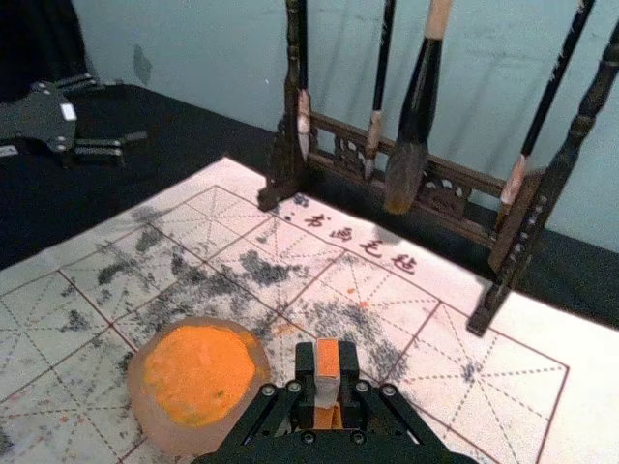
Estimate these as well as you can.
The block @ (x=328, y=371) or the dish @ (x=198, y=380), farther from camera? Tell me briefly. Depth comparison of the block @ (x=328, y=371) and the dish @ (x=198, y=380): the farther is the dish.
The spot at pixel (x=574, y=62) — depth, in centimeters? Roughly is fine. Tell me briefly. Looking through the camera, the spot at pixel (x=574, y=62) is about 32 cm away.
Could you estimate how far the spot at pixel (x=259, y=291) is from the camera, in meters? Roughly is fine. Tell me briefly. The spot at pixel (x=259, y=291) appears at a camera distance of 0.34 m.
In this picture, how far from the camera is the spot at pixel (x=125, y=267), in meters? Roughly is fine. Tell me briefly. The spot at pixel (x=125, y=267) is at a depth of 0.37 m.
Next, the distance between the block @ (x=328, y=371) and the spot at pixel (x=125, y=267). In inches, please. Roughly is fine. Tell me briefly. From the block @ (x=328, y=371) to the spot at pixel (x=125, y=267) it is 11 in.
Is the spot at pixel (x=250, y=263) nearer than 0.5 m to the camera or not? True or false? true
